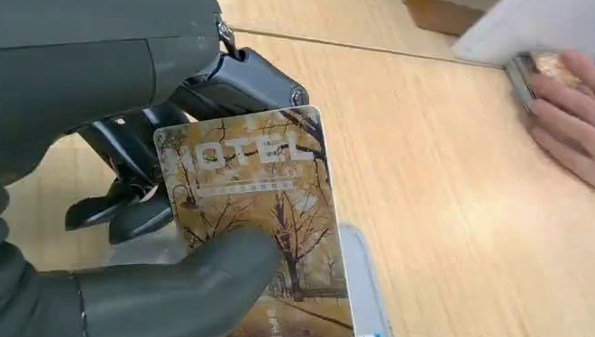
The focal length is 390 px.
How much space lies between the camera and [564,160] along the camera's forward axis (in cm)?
32.7

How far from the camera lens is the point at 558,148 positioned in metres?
0.33

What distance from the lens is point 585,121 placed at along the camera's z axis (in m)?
0.32

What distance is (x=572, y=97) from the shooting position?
0.32 metres

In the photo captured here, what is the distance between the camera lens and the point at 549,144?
12.96 inches
